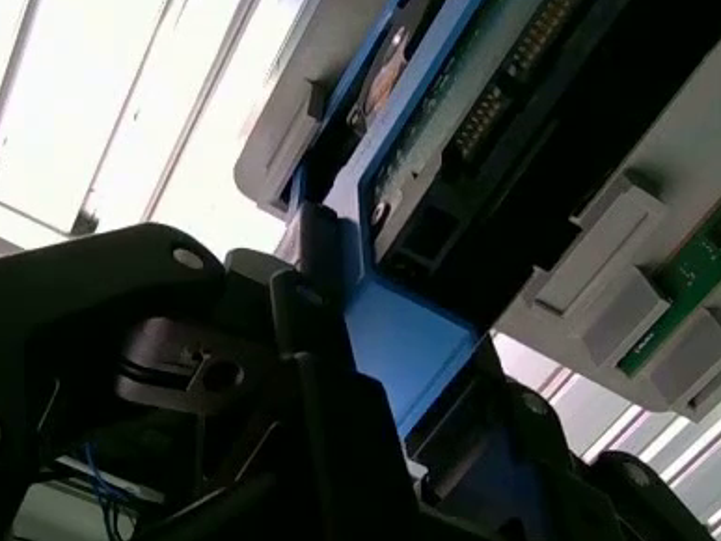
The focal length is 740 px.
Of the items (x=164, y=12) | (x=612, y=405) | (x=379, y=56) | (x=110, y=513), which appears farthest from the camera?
(x=110, y=513)

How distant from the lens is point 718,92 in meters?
0.249

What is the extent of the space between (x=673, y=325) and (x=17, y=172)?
0.242 meters

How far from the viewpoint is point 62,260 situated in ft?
0.314

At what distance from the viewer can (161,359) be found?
0.342 ft

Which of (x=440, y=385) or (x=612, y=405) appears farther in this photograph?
(x=612, y=405)

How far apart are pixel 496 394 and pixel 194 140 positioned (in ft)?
0.576

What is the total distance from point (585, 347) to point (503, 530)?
0.198 m

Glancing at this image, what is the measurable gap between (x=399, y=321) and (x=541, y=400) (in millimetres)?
28

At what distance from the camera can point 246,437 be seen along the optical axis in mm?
98

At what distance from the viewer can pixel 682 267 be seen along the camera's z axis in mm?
271

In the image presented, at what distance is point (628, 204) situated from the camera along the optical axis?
0.260 m

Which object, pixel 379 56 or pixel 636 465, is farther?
pixel 379 56

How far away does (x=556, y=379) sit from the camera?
0.312 m

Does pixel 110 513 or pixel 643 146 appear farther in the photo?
pixel 110 513

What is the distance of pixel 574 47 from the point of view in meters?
0.107

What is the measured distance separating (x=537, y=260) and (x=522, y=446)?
3.0 cm

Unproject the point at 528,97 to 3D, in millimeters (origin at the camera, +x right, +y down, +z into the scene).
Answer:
(24, -25, 111)

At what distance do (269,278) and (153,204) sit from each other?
0.166 meters

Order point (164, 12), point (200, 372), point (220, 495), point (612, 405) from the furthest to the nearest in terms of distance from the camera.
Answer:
point (612, 405) → point (164, 12) → point (200, 372) → point (220, 495)

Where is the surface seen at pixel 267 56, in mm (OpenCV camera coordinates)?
(-31, -71, 251)

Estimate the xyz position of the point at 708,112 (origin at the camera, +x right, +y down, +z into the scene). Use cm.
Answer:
(11.4, -5.1, 25.2)

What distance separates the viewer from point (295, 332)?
0.104 m
